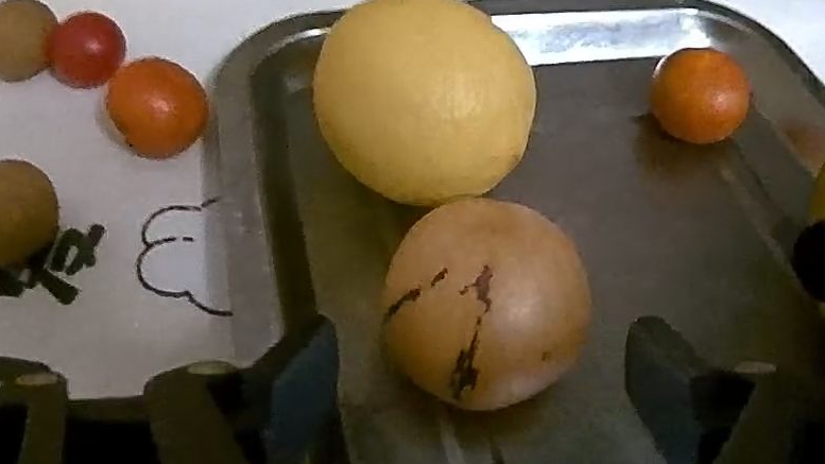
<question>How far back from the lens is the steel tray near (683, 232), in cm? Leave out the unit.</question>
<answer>22.5</answer>
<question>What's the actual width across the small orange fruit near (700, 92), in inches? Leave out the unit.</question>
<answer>1.3</answer>
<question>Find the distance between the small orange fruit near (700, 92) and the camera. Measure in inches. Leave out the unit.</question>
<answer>9.5</answer>
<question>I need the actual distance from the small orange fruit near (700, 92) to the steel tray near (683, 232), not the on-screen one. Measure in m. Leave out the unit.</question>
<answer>0.046</answer>
